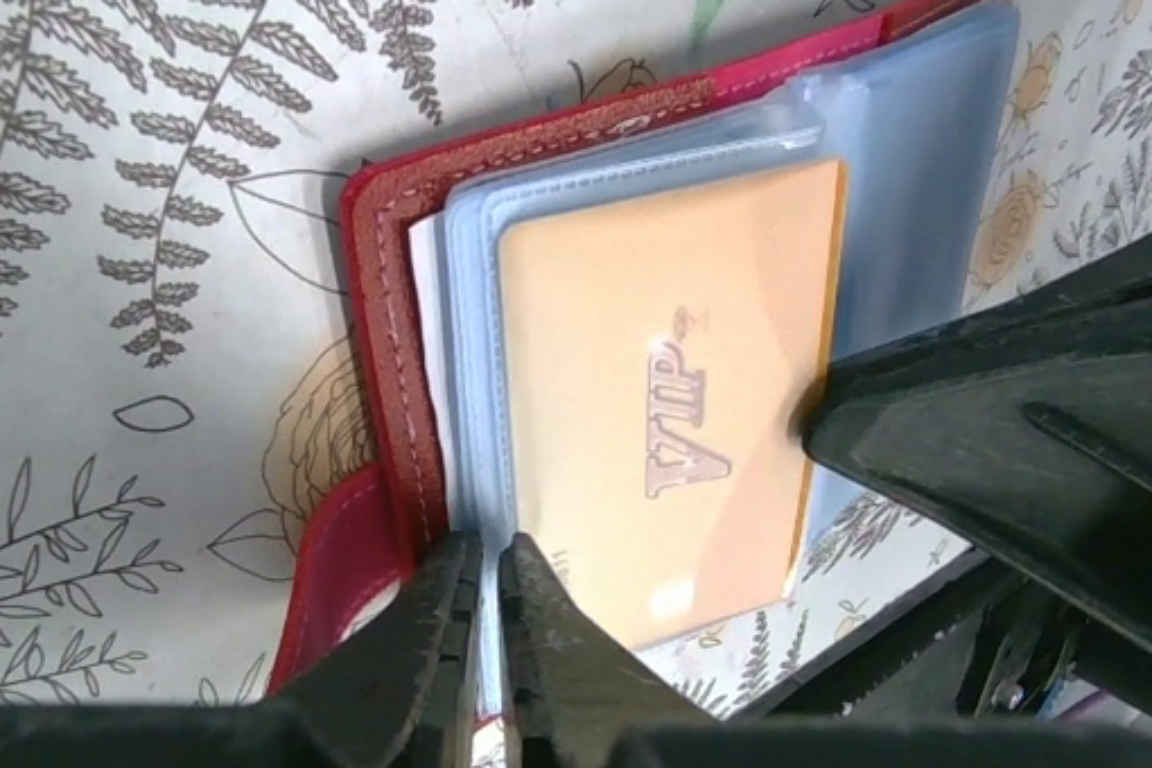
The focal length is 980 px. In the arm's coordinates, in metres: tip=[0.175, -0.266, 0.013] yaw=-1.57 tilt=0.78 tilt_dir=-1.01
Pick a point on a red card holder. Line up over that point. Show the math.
Red card holder: pixel (376, 525)
Where the gripper would land: (456, 531)
Error right in the picture ≈ -0.017 m
Error up in the picture ≈ 0.010 m
Picture right, in the arm's axes = (cos(yaw), sin(yaw)) = (cos(-1.57), sin(-1.57)) = (0.001, -1.000)
Picture up, in the arm's axes = (-sin(yaw), cos(yaw)) = (1.000, 0.001)
Move = error right · picture right + error up · picture up = -0.017 · (0.001, -1.000) + 0.010 · (1.000, 0.001) = (0.010, 0.017) m
Goal = tip + move = (0.175, -0.266) + (0.010, 0.017) = (0.185, -0.249) m
Distance to move = √(0.010² + 0.017²) = 0.01972 m
Lined up already (within 0.02 m)? 0.01972 < 0.02, so yes
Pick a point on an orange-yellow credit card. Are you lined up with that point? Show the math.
Orange-yellow credit card: pixel (669, 288)
Where the gripper would land: (456, 531)
Error right in the picture ≈ 0.026 m
Error up in the picture ≈ 0.039 m
Picture right, in the arm's axes = (cos(yaw), sin(yaw)) = (cos(-1.57), sin(-1.57)) = (0.001, -1.000)
Picture up, in the arm's axes = (-sin(yaw), cos(yaw)) = (1.000, 0.001)
Move = error right · picture right + error up · picture up = 0.026 · (0.001, -1.000) + 0.039 · (1.000, 0.001) = (0.039, -0.026) m
Goal = tip + move = (0.175, -0.266) + (0.039, -0.026) = (0.214, -0.292) m
Distance to move = √(0.039² + (-0.026)²) = 0.047 m
Lined up (within 0.02 m)? 0.047 ≥ 0.02, so no
